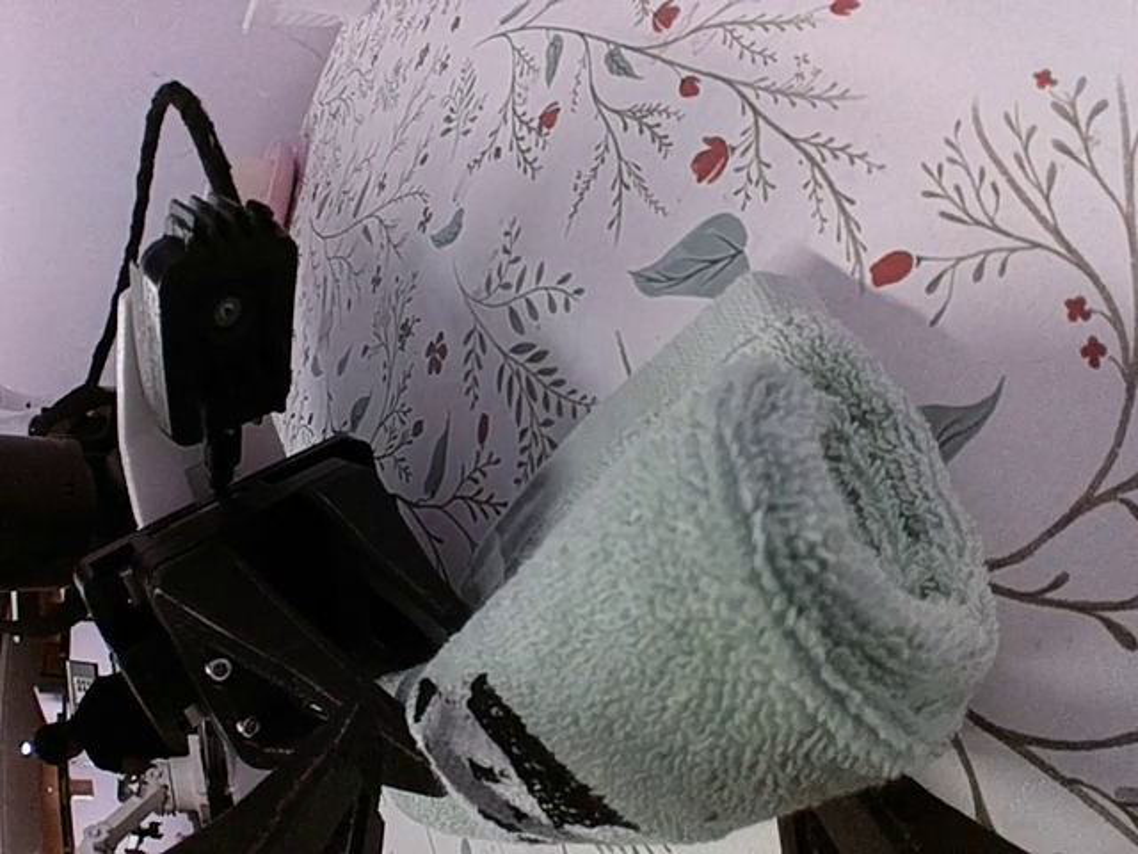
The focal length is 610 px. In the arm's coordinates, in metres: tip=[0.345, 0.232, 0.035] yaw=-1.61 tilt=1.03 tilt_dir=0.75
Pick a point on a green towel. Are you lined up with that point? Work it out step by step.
Green towel: pixel (733, 630)
Going straight down, the gripper lands at: (579, 733)
Offset right in the image ≈ 0.042 m
Offset up in the image ≈ 0.024 m
Image right, in the arm's axes = (cos(yaw), sin(yaw)) = (cos(-1.61), sin(-1.61)) = (-0.039, -0.999)
Image up, in the arm's axes = (-sin(yaw), cos(yaw)) = (0.999, -0.039)
Move = offset right · image right + offset up · image up = 0.042 · (-0.039, -0.999) + 0.024 · (0.999, -0.039) = (0.022, -0.043) m
Goal = tip + move = (0.345, 0.232) + (0.022, -0.043) = (0.367, 0.189) m
Distance to move = √(0.022² + (-0.043)²) = 0.048 m
Lined up (within 0.02 m)? 0.048 ≥ 0.02, so no
